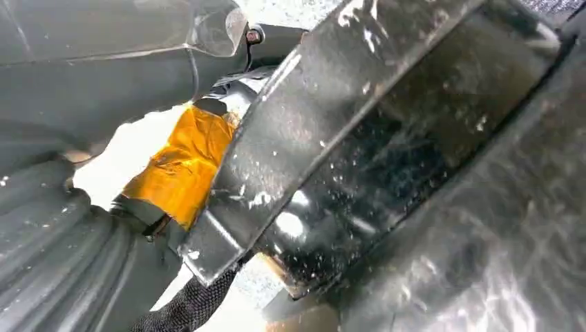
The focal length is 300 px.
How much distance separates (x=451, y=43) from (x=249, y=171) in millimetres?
38

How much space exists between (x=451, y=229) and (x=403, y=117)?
0.02 m

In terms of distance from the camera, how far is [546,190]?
0.110 ft

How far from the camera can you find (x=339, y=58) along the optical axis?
0.145ft

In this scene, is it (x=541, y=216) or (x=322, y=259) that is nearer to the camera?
(x=541, y=216)

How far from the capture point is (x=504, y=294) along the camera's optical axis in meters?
0.03

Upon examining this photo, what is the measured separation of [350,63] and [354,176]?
0.02 m

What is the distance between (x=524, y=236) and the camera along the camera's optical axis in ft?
0.11

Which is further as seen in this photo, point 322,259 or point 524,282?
point 322,259

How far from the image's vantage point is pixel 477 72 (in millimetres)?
44

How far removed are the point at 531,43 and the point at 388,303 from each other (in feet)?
0.15

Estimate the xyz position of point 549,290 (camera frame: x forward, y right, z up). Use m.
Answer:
(0.031, 0.027, -0.013)

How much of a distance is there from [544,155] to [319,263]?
1.45 inches

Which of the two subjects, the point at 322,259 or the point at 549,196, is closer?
the point at 549,196

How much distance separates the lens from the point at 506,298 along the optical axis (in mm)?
31

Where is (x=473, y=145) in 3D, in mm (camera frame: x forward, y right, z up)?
(43, 26, 3)

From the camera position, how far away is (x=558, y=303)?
31 millimetres

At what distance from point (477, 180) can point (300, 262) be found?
0.03 m

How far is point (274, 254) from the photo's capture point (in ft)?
0.20

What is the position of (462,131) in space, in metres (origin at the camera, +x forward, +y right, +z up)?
(0.043, 0.025, 0.005)

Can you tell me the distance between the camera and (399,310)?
1.33 inches
